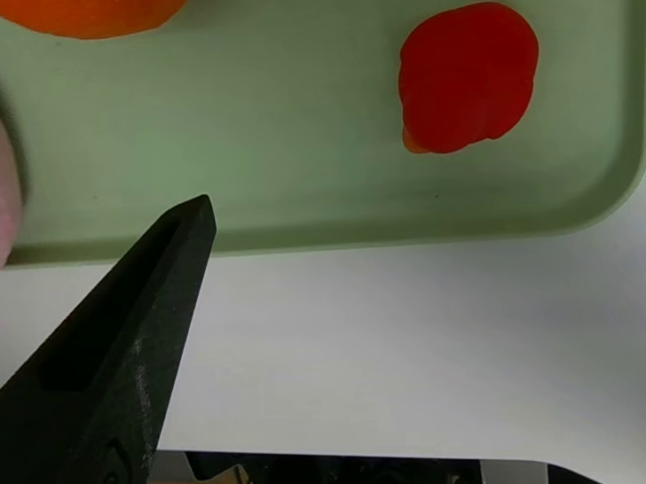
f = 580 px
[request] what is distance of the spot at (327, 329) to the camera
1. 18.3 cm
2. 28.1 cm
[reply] 2.
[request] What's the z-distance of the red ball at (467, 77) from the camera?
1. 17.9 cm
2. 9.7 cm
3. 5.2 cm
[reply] 1.
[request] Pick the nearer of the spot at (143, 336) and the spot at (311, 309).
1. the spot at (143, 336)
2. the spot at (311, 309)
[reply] 1.
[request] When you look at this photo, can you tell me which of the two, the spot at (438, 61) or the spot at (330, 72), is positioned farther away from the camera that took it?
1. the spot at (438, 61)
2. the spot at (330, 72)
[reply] 2.
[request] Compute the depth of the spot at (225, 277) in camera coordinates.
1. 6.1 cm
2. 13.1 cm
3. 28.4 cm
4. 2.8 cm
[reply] 3.
